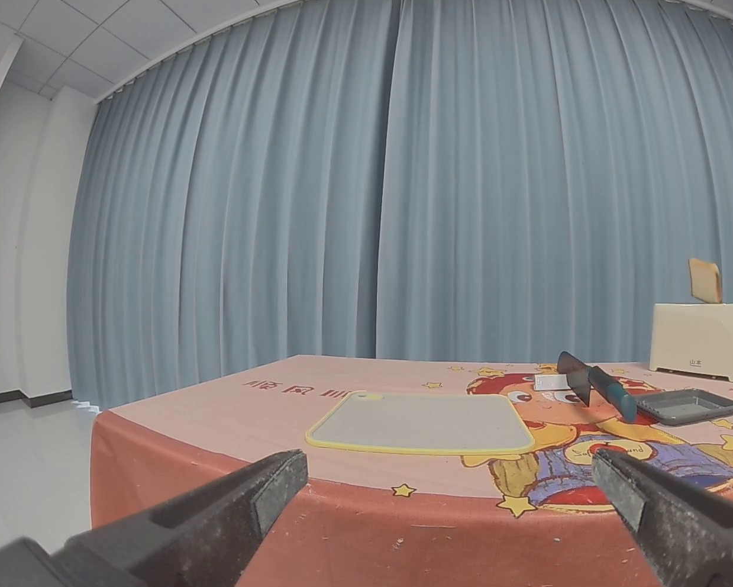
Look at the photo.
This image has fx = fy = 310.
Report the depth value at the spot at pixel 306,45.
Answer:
1.57 m
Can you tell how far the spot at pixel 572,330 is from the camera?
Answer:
1.04 m
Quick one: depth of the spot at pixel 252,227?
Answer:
1.56 m
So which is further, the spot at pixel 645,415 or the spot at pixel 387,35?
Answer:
the spot at pixel 387,35
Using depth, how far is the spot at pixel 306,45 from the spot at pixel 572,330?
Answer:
2.10 m
